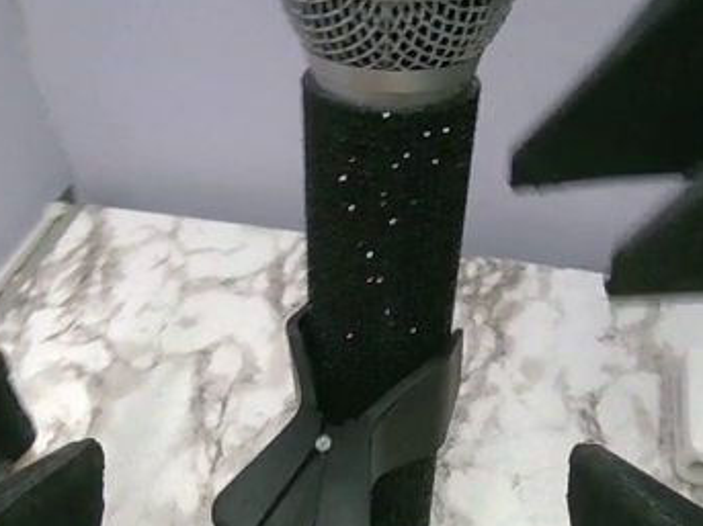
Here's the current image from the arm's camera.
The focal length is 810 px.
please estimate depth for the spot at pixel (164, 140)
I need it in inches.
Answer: 31.6 in.
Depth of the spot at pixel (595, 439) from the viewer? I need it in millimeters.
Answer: 581 mm.
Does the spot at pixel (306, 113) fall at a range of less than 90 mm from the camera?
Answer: Nope.
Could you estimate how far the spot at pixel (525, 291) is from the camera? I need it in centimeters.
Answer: 71.4 cm.
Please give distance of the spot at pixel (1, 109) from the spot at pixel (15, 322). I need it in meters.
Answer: 0.196 m.
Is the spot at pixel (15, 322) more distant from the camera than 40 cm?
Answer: Yep.
